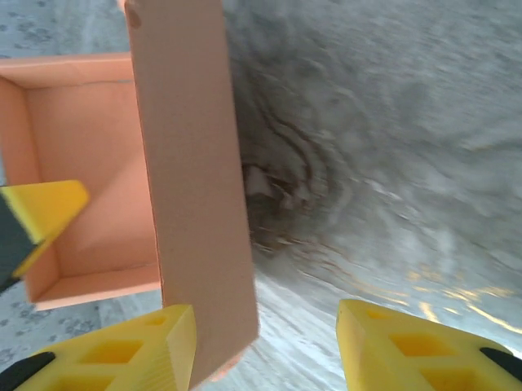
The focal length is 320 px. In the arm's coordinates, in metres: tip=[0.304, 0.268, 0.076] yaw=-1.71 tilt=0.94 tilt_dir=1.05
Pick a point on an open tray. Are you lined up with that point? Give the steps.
Open tray: at (90, 154)
Going straight down, the gripper lands at: (382, 266)
Gap right in the image ≈ -0.169 m
Gap up in the image ≈ 0.049 m
Image right, in the arm's axes = (cos(yaw), sin(yaw)) = (cos(-1.71), sin(-1.71)) = (-0.139, -0.990)
Image up, in the arm's axes = (-sin(yaw), cos(yaw)) = (0.990, -0.139)
Move = gap right × image right + gap up × image up = -0.169 × (-0.139, -0.990) + 0.049 × (0.990, -0.139) = (0.072, 0.160) m
New position = tip + move = (0.304, 0.268) + (0.072, 0.160) = (0.376, 0.428) m
Distance to move = √(0.072² + 0.160²) = 0.175 m
Lined up (within 0.02 m)? 0.175 ≥ 0.02, so no
